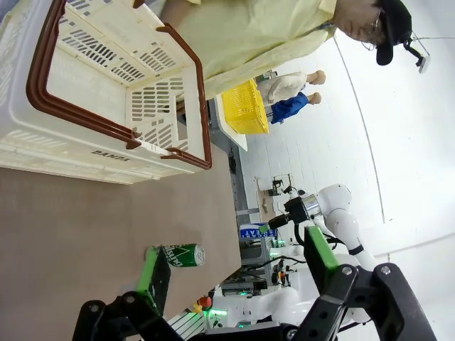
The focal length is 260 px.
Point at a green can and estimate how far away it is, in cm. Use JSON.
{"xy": [178, 256], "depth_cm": 53.9}
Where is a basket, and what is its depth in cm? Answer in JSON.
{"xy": [107, 92], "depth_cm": 51.8}
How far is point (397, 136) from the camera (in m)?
3.76
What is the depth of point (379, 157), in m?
3.86
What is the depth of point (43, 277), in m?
0.30
